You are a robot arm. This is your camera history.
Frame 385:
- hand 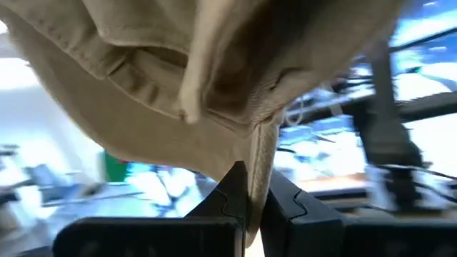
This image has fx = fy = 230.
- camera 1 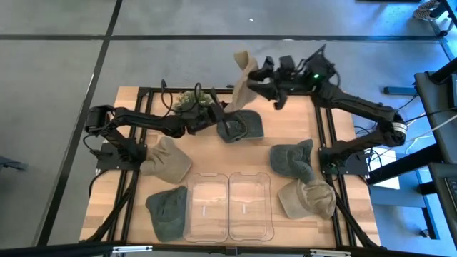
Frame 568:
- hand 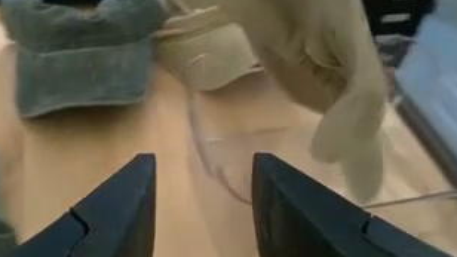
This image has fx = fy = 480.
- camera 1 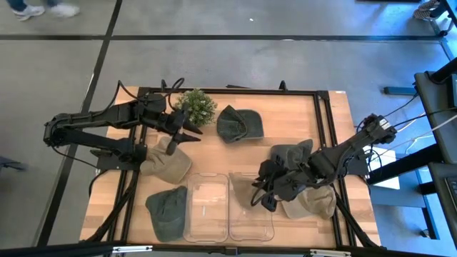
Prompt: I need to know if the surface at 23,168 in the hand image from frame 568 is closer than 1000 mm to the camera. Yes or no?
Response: Yes.

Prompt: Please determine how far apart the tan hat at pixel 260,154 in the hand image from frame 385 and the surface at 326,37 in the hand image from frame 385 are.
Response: 37 mm.

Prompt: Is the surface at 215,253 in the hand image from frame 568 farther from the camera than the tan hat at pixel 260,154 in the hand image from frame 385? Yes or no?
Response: Yes.

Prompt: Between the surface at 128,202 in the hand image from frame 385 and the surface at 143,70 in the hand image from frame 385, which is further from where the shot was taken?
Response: The surface at 128,202 in the hand image from frame 385.

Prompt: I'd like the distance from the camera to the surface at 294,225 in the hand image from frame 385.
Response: 56 mm.

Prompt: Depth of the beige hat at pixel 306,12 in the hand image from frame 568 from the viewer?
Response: 333 mm.

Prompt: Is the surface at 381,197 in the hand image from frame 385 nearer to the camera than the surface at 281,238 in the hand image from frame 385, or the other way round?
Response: The surface at 281,238 in the hand image from frame 385.

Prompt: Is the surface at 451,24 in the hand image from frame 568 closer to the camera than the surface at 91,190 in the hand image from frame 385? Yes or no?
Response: Yes.

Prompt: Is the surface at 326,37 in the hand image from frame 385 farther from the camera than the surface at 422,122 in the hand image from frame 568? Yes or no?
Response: No.

